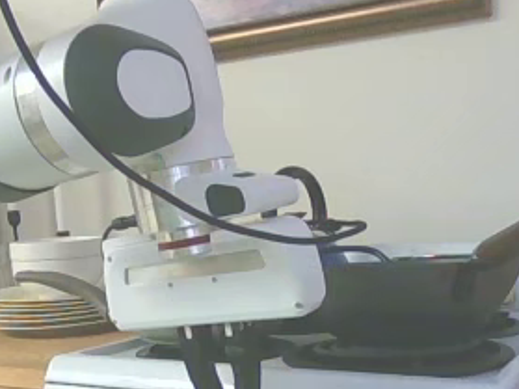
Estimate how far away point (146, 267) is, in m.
0.609
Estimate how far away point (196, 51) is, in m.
0.545
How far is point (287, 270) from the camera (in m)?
0.530
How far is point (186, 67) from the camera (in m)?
0.512
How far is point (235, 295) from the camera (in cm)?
56.4
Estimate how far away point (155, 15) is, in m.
0.523
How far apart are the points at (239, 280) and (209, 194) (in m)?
0.069
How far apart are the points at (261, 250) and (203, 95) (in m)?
0.122
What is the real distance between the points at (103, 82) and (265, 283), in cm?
18.2
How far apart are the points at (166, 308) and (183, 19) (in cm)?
22.1
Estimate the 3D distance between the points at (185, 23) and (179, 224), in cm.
14.6
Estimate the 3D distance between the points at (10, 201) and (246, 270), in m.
0.185
